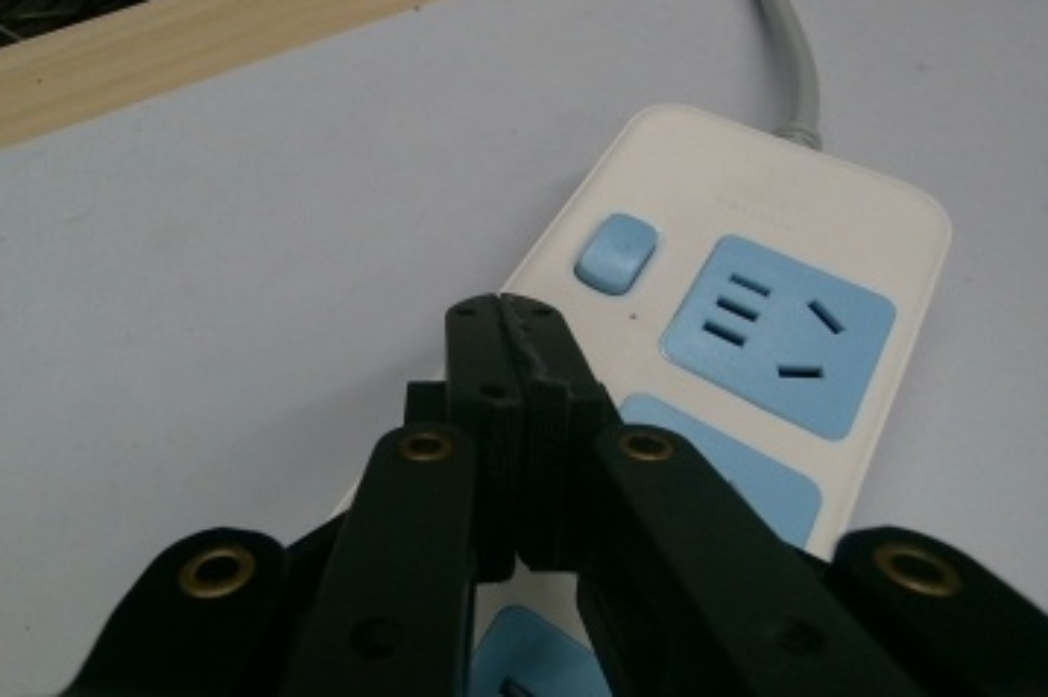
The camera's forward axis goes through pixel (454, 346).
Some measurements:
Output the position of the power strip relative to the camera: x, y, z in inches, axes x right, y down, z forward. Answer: 2.5, -0.9, 5.0
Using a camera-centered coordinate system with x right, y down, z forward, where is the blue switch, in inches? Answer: 1.3, -0.7, 4.9
